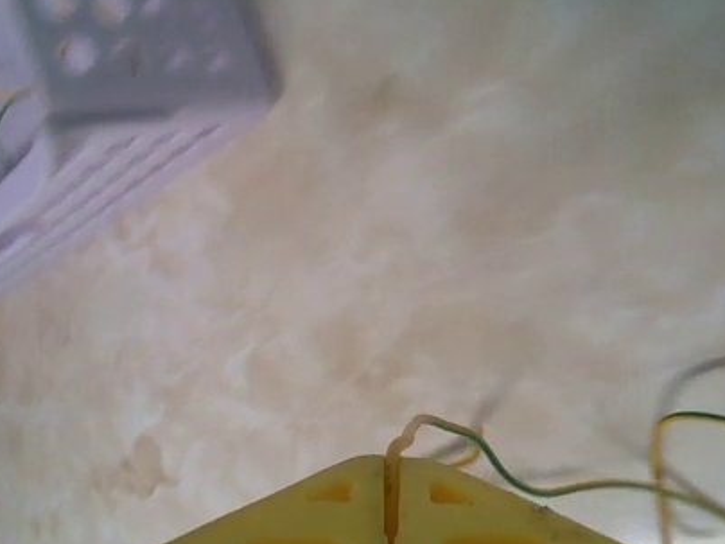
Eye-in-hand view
(1) In this picture, how far from the camera is the spot at 122,539? Use millimeters. Reply in plain English.
Solution: The spot at 122,539 appears at a camera distance of 363 millimeters.
(2) I'm wondering how far the spot at 383,13 is from the spot at 148,397. Use millimeters. Reply in plain English.
Solution: The estimated distance from the spot at 383,13 to the spot at 148,397 is 205 millimeters.
(3) Is the spot at 338,175 nearer than 120 millimeters to the camera or not?
Solution: No.
(4) is the spot at 218,329 closer than 210 millimeters to the camera
Solution: No.
(5) Say how far the spot at 218,329 is from the spot at 359,399. Use millimeters. Reply in plain English.
Solution: A straight line from the spot at 218,329 to the spot at 359,399 would be 71 millimeters long.
